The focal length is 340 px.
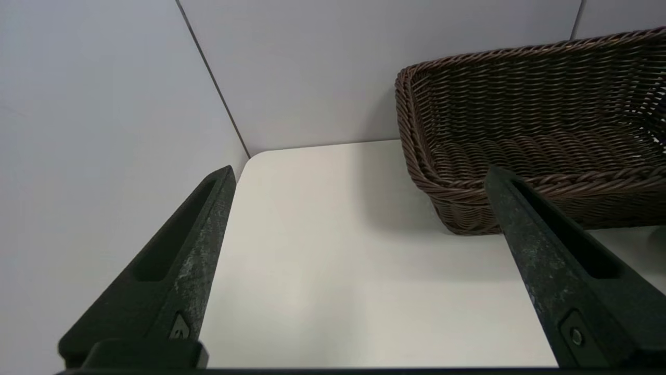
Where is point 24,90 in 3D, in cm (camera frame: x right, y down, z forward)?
(-18.6, -5.8, 20.3)

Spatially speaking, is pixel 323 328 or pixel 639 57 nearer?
pixel 323 328

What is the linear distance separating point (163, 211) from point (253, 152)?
201mm

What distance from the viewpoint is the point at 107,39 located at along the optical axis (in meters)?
0.265

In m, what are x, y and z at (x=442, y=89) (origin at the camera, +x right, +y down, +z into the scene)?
(0.126, -0.108, 0.376)

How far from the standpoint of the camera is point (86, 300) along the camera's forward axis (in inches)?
9.23

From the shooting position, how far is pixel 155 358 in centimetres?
5.6

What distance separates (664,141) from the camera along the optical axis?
339 mm

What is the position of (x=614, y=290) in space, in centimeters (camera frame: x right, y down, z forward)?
(5.8, 2.2, 6.8)

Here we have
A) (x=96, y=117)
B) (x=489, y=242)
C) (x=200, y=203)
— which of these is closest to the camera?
(x=200, y=203)

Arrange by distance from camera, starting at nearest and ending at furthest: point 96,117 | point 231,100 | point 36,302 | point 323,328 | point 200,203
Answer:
point 200,203, point 36,302, point 96,117, point 323,328, point 231,100

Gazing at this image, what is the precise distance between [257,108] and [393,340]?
12.55 inches

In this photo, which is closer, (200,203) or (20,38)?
(200,203)

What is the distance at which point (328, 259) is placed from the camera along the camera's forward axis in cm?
33.9

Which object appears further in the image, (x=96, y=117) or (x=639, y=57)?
(x=639, y=57)

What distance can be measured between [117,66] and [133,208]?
0.385ft

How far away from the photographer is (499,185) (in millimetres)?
107

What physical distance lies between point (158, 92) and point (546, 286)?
1.129ft

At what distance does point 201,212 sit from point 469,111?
367 millimetres

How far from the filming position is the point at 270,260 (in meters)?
0.352

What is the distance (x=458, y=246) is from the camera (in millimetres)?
319

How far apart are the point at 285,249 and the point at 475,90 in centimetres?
27.3

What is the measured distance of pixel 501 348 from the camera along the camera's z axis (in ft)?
0.825
